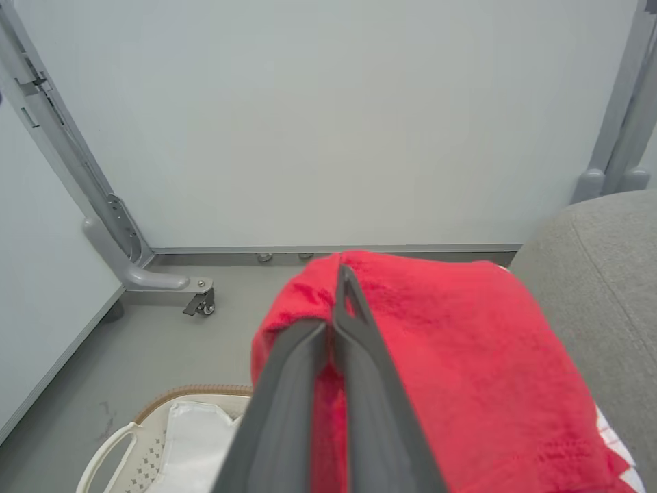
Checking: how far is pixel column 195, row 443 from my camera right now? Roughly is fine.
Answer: Its depth is about 44 centimetres.
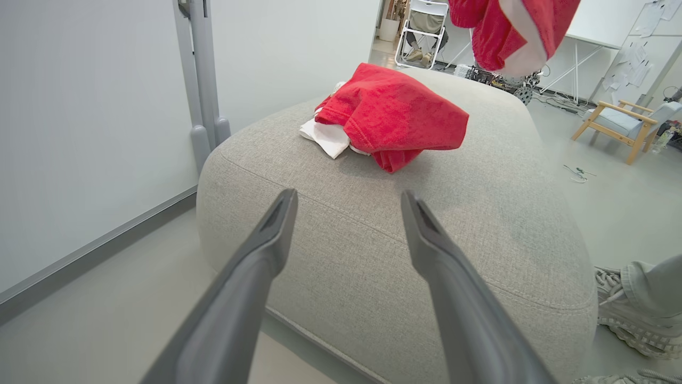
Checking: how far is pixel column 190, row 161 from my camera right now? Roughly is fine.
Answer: Its depth is about 63 centimetres.
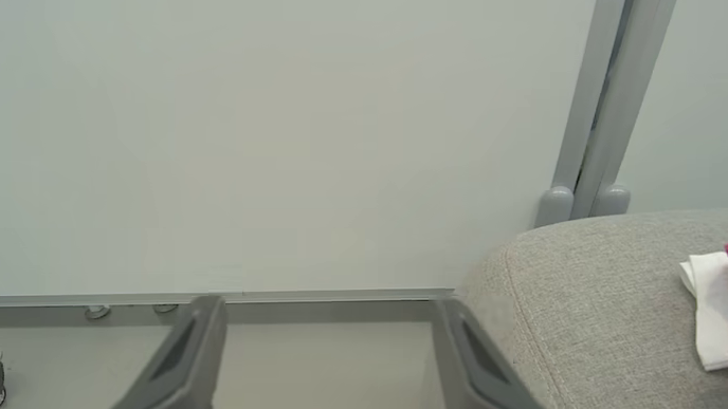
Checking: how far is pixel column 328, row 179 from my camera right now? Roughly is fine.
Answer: Its depth is about 64 centimetres.
